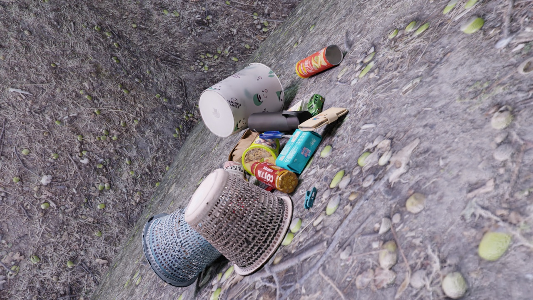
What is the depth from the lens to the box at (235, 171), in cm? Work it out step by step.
Edge pixels: (223, 167), (247, 180)
True size across the line of sight ≈ 8.2 cm
Apparent size = √((247 − 223)² + (180 − 167)²) = 27 px
Focal length ≈ 380 px
Distance = focal length × true size ÷ apparent size = 380 × 8.2 ÷ 27 = 115.4 cm
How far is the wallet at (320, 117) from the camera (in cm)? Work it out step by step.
Edge pixels: (300, 130), (345, 108)
True size across the line of sight ≈ 12.9 cm
Apparent size = √((345 − 300)² + (130 − 108)²) = 50 px
Distance = focal length × true size ÷ apparent size = 380 × 12.9 ÷ 50 = 98.0 cm
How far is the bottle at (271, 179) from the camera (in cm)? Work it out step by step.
Edge pixels: (251, 165), (297, 186)
True size across the line of sight ≈ 13.3 cm
Apparent size = √((297 − 251)² + (186 − 165)²) = 51 px
Distance = focal length × true size ÷ apparent size = 380 × 13.3 ÷ 51 = 99.1 cm
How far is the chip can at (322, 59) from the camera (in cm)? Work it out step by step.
Edge pixels: (296, 74), (342, 51)
True size across the line of sight ≈ 18.0 cm
Apparent size = √((342 − 296)² + (74 − 51)²) = 51 px
Distance = focal length × true size ÷ apparent size = 380 × 18.0 ÷ 51 = 134.1 cm
